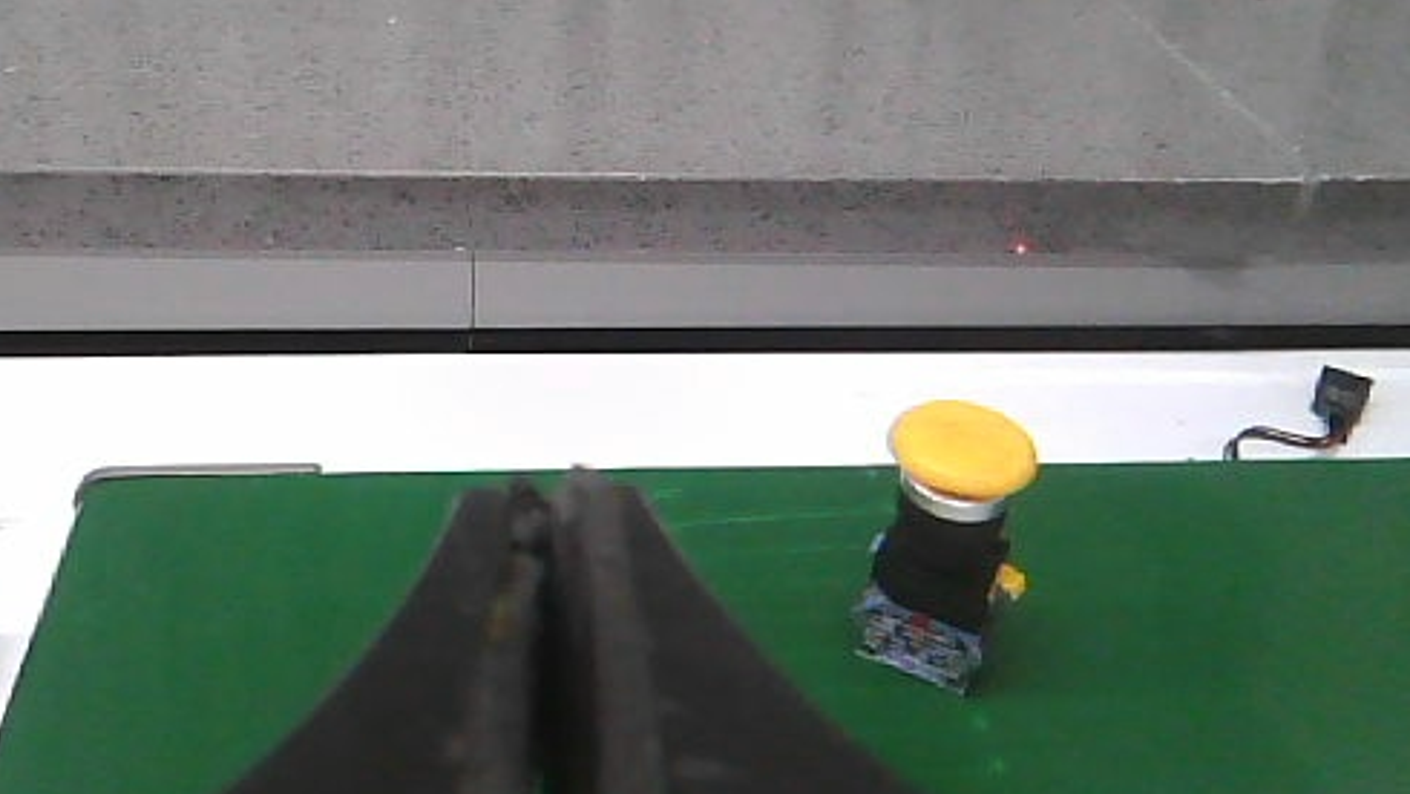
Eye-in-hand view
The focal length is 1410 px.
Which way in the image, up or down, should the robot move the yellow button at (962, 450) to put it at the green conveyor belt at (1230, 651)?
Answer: Down
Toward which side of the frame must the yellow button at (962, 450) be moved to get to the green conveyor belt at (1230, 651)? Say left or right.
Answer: Right
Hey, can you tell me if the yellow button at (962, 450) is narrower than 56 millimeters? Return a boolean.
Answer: True
